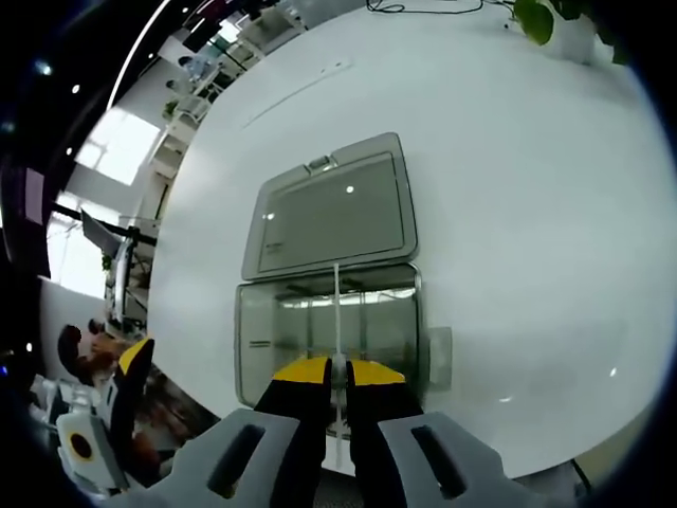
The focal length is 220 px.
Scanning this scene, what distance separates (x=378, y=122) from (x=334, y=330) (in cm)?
22.6

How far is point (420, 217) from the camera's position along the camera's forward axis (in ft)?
0.56

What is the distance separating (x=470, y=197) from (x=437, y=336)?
0.12 meters

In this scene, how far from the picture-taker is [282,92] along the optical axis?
1.222ft

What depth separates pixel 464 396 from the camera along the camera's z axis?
0.12 meters

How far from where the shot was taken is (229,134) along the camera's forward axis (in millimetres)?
450

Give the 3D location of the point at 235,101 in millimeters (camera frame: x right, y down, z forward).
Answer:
(-349, -533, 554)

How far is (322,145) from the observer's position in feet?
0.83

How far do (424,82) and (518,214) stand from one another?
0.20 metres

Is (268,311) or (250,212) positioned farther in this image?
(250,212)

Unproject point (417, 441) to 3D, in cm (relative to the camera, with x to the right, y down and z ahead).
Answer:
(2.3, 5.4, 4.7)

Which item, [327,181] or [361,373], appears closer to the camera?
[361,373]

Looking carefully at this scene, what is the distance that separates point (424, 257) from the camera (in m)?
0.16

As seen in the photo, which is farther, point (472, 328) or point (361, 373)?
point (472, 328)

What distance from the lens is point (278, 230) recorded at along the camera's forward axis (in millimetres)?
211

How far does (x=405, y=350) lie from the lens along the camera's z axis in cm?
15.2

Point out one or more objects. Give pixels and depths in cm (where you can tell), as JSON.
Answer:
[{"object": "divider", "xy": [336, 307]}, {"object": "box", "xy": [276, 329], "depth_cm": 21.7}]

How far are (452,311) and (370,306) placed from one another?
0.06 m
